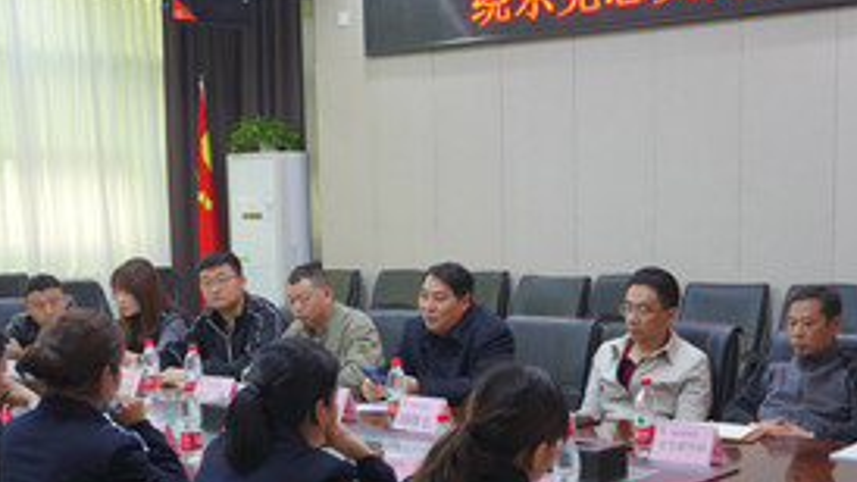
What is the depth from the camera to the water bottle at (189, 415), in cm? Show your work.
Edges: (191, 380), (191, 459)
Physical size across the view ~ 23.4 cm
Apparent size = 459 - 380 = 79 px
Focal length ~ 1350 px
Distance = focal length * physical size / apparent size = 1350 * 23.4 / 79 = 399.9 cm
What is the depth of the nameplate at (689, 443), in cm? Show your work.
Edges: (652, 443), (720, 448)
Physical size across the view ~ 20.4 cm
Apparent size = sqrt((720 - 652)**2 + (448 - 443)**2) = 68 px
Distance = focal length * physical size / apparent size = 1350 * 20.4 / 68 = 405.0 cm
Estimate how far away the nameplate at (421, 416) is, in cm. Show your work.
Edges: (394, 420), (451, 420)
Physical size across the view ~ 19.5 cm
Apparent size = 451 - 394 = 57 px
Distance = focal length * physical size / apparent size = 1350 * 19.5 / 57 = 461.8 cm
